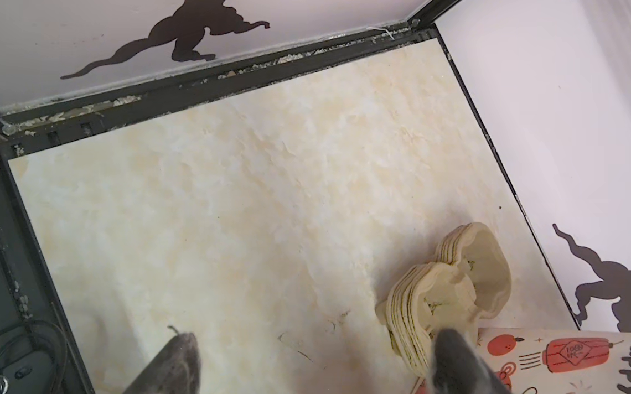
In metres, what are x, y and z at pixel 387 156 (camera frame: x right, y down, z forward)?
(0.112, -0.061, 0.573)

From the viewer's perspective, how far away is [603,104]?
1.988 ft

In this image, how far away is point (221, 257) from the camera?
0.410 m

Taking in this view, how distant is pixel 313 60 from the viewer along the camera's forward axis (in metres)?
0.569

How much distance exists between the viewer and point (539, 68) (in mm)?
646

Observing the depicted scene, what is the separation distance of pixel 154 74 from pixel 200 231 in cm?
20.2

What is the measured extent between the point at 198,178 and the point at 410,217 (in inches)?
12.59

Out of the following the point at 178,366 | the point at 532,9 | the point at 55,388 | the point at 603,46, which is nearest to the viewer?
the point at 178,366

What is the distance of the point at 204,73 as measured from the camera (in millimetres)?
492

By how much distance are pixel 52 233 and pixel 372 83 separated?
0.460 m

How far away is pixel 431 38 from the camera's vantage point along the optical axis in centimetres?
72.3

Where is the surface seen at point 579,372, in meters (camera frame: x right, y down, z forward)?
(0.242, 0.147, 0.365)

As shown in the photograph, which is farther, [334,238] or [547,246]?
[547,246]

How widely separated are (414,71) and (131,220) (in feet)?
1.690

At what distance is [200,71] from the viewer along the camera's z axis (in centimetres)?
48.9

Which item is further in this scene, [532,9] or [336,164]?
[532,9]

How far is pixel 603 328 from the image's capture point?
76.6cm

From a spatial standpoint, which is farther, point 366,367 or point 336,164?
point 336,164

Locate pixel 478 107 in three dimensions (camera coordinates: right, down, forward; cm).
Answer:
(33.8, -17.6, 75.4)

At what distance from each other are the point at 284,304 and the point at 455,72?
56.6cm

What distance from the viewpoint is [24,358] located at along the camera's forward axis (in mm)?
306

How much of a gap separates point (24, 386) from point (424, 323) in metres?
0.407

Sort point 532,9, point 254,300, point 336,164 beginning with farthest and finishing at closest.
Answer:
point 532,9
point 336,164
point 254,300
